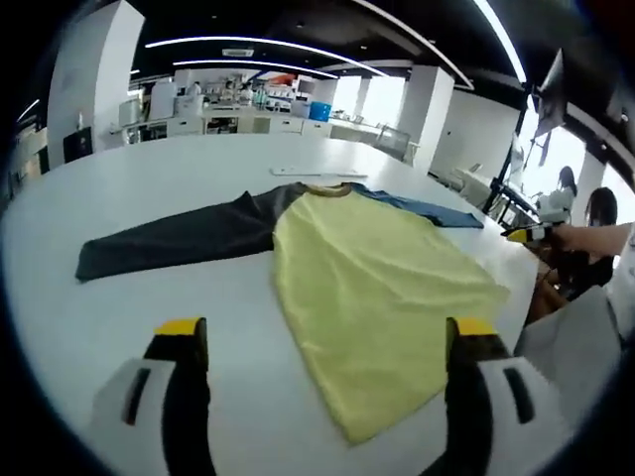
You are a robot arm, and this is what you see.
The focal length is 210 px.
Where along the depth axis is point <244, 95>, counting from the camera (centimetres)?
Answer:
512.3 centimetres
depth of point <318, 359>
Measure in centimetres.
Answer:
15.9 centimetres
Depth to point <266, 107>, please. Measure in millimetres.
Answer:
5348 millimetres
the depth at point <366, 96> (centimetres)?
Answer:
536.8 centimetres
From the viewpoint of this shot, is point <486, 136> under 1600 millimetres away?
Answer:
no
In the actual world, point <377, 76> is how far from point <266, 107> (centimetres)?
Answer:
353.0 centimetres
